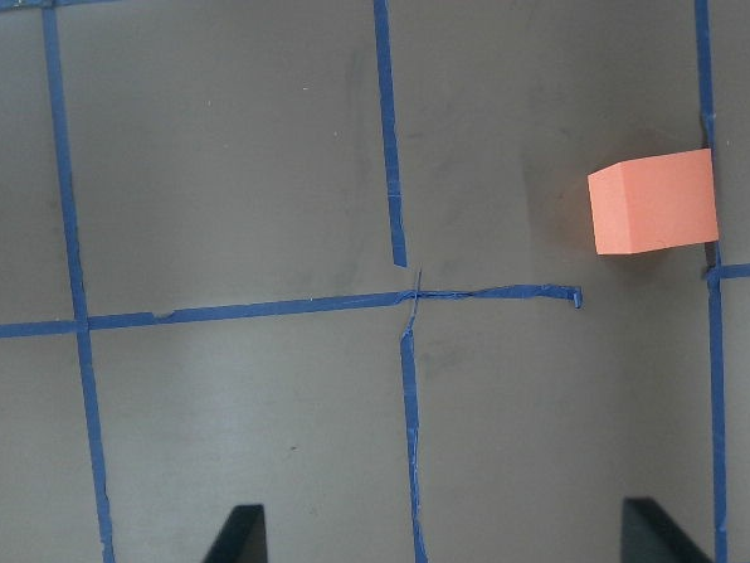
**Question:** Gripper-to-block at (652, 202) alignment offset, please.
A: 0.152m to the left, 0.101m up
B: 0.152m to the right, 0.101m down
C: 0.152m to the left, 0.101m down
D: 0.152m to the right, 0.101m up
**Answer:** D

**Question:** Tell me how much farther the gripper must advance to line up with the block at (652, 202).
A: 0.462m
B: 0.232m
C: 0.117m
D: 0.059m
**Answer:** B

